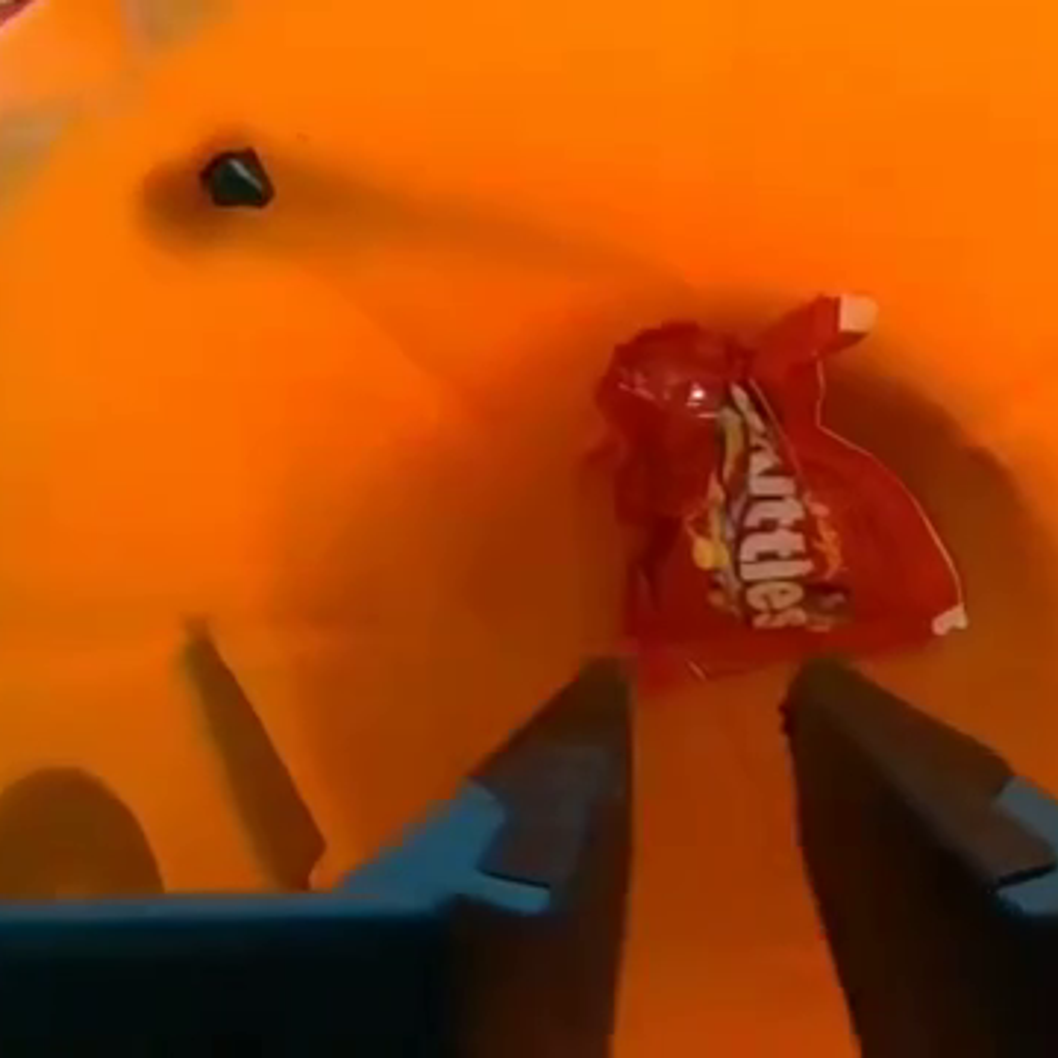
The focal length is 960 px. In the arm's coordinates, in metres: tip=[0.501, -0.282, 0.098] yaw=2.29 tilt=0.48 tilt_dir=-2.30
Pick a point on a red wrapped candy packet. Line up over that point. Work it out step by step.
Red wrapped candy packet: pixel (768, 530)
Where the gripper would land: (711, 672)
Offset right in the image ≈ 0.010 m
Offset up in the image ≈ 0.025 m
Image right, in the arm's axes = (cos(yaw), sin(yaw)) = (cos(2.29), sin(2.29)) = (-0.659, 0.752)
Image up, in the arm's axes = (-sin(yaw), cos(yaw)) = (-0.752, -0.659)
Move = offset right × image right + offset up × image up = 0.010 × (-0.659, 0.752) + 0.025 × (-0.752, -0.659) = (-0.025, -0.009) m
New position = tip + move = (0.501, -0.282) + (-0.025, -0.009) = (0.476, -0.291) m
Distance to move = √((-0.025)² + (-0.009)²) = 0.027 m
Lined up before moving (within 0.02 m)? 0.027 ≥ 0.02, so no
